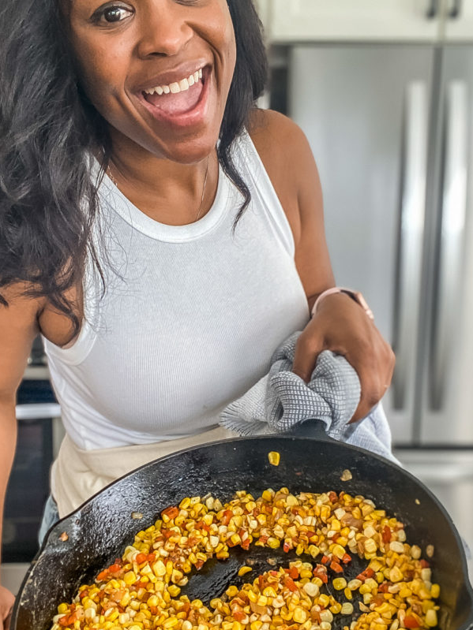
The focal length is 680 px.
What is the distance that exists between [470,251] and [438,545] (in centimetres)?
132

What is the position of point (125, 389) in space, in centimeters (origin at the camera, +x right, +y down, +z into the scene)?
(-14, 9, 84)

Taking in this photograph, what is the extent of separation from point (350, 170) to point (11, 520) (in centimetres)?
125

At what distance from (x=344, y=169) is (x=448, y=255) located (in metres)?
0.35

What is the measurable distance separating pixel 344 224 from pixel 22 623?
1399 mm

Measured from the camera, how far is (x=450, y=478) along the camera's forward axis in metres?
1.89

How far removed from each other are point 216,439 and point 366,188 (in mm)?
1065

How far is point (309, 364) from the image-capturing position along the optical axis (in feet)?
2.55

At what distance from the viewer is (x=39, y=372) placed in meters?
1.71

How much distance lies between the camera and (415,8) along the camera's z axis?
169cm

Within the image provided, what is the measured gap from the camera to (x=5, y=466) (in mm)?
853

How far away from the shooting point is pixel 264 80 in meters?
0.93

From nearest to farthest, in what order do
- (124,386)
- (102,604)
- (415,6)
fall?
(102,604)
(124,386)
(415,6)

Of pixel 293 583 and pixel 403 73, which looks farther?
pixel 403 73

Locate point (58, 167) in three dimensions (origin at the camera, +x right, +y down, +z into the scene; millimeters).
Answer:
(-192, -158, 735)

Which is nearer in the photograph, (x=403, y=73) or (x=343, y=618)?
(x=343, y=618)

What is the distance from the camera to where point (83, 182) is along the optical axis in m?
0.77

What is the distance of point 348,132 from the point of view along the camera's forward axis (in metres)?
1.73

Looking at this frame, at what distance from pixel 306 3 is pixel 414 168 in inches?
18.8

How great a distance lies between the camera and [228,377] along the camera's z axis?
0.87 m

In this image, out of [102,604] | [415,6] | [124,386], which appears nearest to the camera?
[102,604]

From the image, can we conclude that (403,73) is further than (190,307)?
Yes

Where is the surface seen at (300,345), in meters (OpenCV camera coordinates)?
(0.08, 0.04, 0.81)
